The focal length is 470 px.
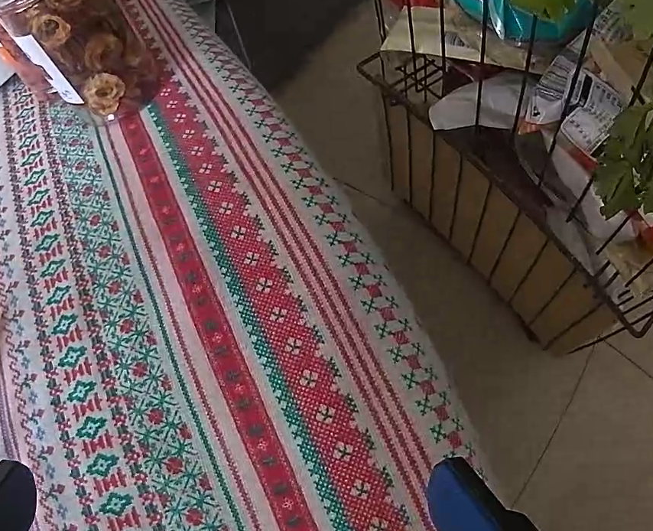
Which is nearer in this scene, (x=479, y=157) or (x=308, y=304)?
(x=308, y=304)

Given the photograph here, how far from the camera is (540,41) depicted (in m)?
0.216

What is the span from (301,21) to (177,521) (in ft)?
2.054

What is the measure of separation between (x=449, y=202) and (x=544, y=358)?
201mm

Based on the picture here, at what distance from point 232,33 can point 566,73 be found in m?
0.406

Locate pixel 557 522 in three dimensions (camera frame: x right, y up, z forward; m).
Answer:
(0.257, -0.251, 0.399)

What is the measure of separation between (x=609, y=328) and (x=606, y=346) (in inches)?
7.34

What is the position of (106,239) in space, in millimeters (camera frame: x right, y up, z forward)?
(-107, 15, 213)

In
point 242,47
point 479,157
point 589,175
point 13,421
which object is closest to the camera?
point 13,421

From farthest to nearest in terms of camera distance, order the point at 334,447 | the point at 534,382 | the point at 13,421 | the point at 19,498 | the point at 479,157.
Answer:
the point at 534,382 → the point at 479,157 → the point at 13,421 → the point at 334,447 → the point at 19,498

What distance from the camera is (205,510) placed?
0.154 metres

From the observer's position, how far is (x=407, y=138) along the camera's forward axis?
401 millimetres

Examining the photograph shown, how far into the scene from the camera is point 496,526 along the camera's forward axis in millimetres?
77

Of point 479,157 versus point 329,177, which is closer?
point 329,177

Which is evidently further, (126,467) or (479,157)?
(479,157)

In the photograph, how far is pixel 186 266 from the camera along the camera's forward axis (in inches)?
7.84

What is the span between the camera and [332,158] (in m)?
0.582

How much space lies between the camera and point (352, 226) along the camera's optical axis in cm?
21.0

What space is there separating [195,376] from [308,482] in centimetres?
6.2

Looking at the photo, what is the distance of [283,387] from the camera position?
0.169 m

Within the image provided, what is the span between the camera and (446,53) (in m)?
0.295

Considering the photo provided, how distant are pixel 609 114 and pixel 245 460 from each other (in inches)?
9.53

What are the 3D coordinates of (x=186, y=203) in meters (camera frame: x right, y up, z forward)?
(-0.065, 0.030, 0.215)
